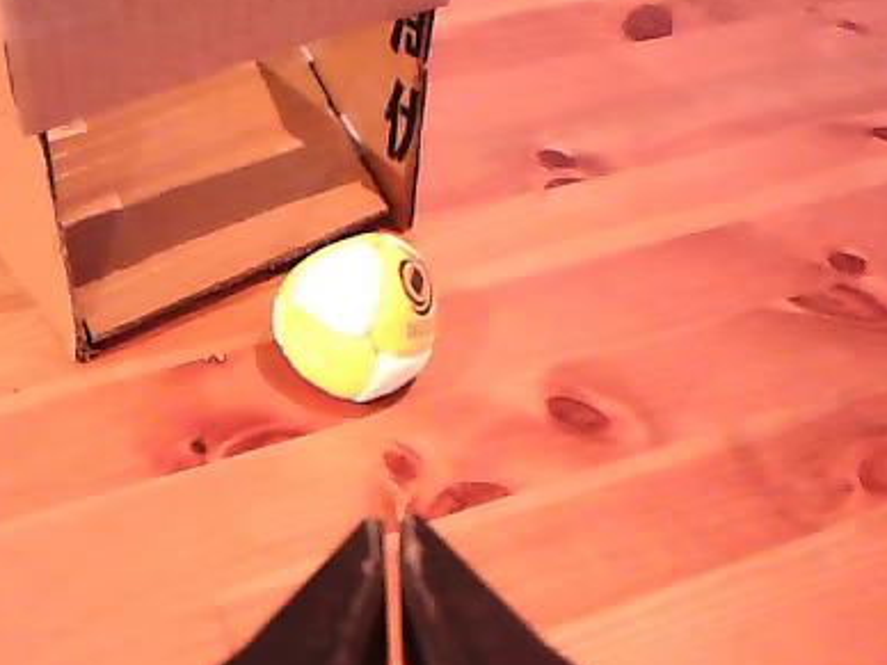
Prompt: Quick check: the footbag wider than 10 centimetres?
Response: No

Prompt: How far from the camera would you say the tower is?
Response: Approx. 30.4 centimetres

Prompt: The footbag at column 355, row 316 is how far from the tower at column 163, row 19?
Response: Approx. 11.0 centimetres

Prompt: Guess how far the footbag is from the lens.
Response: Approx. 34.0 centimetres

